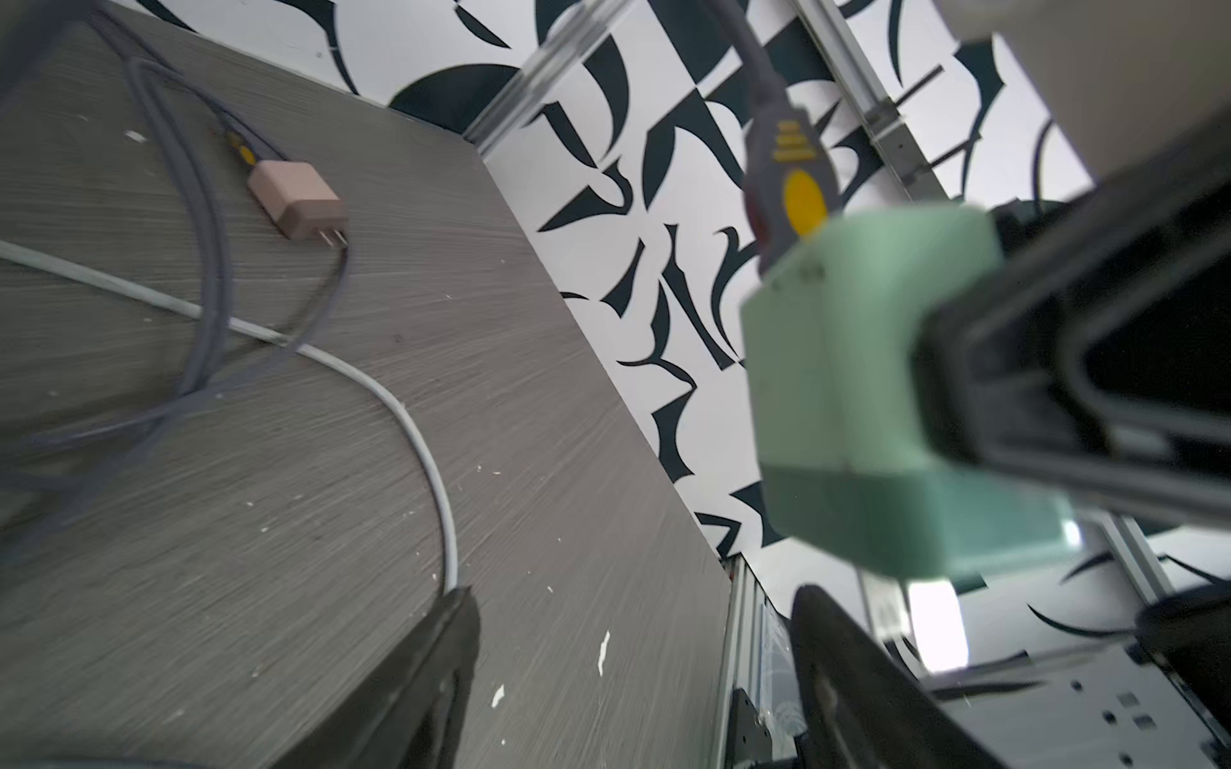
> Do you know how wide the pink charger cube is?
roughly 4.6 centimetres
